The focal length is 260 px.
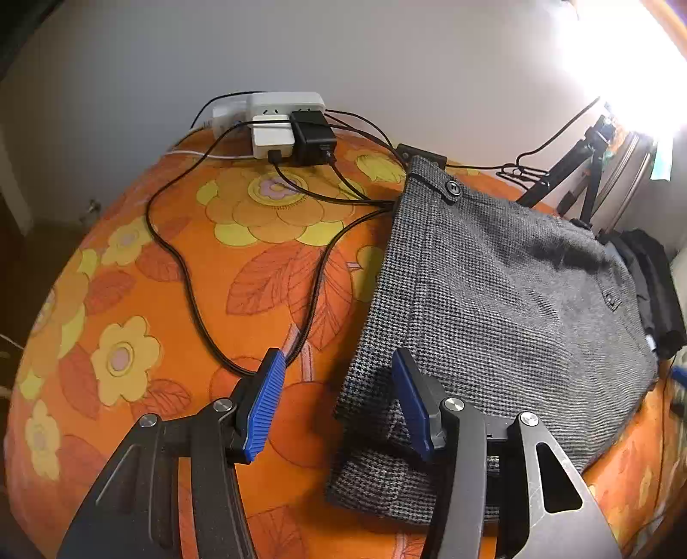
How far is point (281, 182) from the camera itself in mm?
250

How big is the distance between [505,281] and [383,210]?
12.7cm

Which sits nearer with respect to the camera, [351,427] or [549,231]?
[351,427]

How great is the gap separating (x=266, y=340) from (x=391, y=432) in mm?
88

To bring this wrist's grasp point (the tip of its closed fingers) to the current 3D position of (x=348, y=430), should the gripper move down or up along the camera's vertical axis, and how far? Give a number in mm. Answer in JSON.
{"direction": "down", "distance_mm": 40}

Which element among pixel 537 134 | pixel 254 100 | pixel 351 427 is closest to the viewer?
pixel 351 427

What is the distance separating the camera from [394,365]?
0.11 m

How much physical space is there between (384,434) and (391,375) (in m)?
0.03

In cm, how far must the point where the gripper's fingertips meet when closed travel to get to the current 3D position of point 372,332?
2.3

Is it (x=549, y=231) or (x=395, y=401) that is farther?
(x=549, y=231)

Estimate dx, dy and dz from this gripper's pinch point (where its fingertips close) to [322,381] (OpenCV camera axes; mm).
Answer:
(-8, 19, 10)

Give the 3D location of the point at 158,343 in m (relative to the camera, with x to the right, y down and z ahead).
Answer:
(-0.114, 0.037, 0.137)

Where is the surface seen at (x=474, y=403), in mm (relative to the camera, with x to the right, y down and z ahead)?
(72, 62, 115)

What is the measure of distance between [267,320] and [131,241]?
15.9cm

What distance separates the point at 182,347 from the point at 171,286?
51mm

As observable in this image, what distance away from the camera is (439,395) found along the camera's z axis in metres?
0.08

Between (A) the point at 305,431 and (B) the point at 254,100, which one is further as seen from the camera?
(B) the point at 254,100

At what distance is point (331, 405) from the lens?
0.13 metres

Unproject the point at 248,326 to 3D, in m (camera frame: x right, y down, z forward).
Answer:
(-0.055, 0.025, 0.155)

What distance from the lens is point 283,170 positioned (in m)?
0.26

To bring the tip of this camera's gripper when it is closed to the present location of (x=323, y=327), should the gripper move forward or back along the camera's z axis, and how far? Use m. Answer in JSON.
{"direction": "forward", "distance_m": 0.031}

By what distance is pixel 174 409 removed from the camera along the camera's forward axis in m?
0.12

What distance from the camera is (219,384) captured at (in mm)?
131

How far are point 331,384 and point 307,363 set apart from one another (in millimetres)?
18

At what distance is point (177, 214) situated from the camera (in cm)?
20.8

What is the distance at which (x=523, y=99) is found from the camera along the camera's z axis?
23.6 cm

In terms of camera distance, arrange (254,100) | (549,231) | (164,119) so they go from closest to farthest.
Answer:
1. (549,231)
2. (254,100)
3. (164,119)
